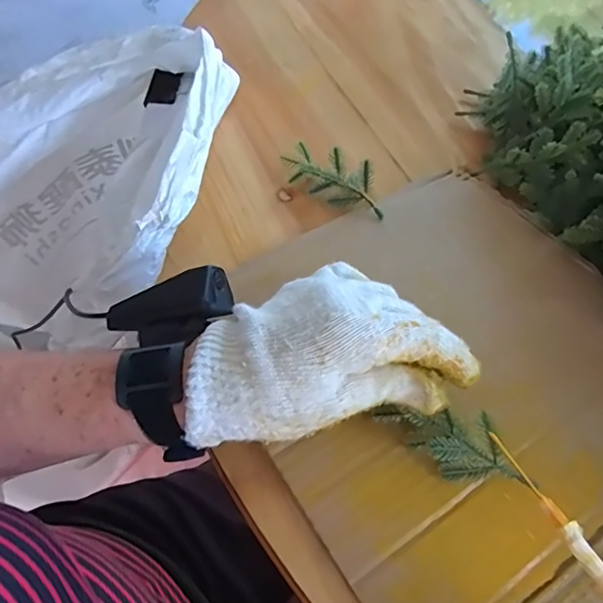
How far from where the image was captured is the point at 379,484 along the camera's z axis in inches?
10.91

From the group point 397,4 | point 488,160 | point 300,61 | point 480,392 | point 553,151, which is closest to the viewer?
point 480,392

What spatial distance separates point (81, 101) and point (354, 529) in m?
0.423

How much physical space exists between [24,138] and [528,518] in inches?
19.57

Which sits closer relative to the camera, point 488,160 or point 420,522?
point 420,522

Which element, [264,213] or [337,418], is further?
[264,213]

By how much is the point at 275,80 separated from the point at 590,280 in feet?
1.054

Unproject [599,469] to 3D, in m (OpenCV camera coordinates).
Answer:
(0.163, 0.092, 0.281)

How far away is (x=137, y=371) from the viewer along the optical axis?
258mm

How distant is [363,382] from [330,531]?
0.268 ft

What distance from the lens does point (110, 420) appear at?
0.256 metres

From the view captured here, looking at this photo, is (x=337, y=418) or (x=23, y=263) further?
(x=23, y=263)

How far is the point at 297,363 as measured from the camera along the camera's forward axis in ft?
0.764

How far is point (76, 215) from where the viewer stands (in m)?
0.634

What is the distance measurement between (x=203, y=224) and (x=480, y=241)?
0.668 feet

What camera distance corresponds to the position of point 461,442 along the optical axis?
268mm

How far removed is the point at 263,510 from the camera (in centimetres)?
27.8

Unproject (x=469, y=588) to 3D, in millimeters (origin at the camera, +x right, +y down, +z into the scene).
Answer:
(82, 140, 251)

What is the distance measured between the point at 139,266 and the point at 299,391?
0.166 metres

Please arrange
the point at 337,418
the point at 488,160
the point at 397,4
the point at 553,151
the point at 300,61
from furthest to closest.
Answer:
the point at 397,4 > the point at 300,61 > the point at 488,160 > the point at 553,151 > the point at 337,418

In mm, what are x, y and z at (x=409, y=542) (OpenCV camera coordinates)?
(56, 124, 264)

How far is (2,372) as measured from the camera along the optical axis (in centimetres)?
27.3

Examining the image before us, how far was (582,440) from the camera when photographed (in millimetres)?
288
